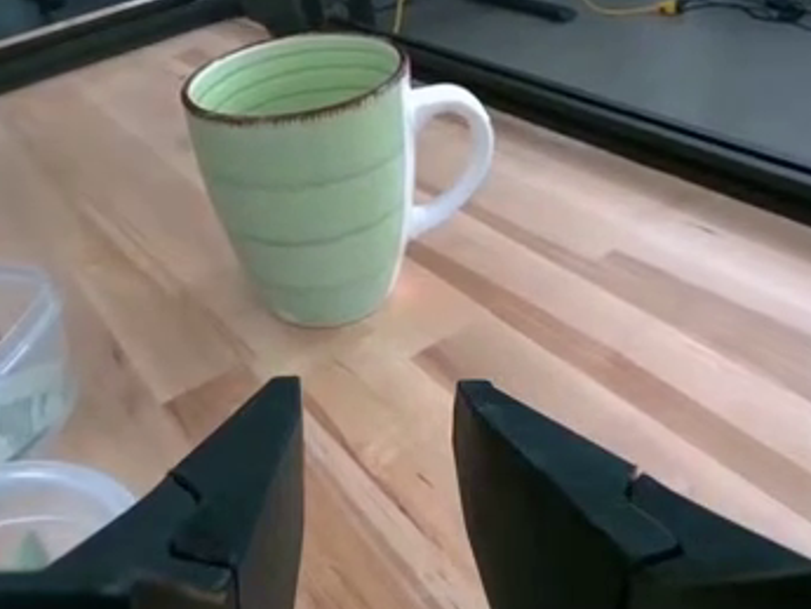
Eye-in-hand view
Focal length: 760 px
the green cup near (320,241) ahead of fingertips along the gripper's axis ... 192 millimetres
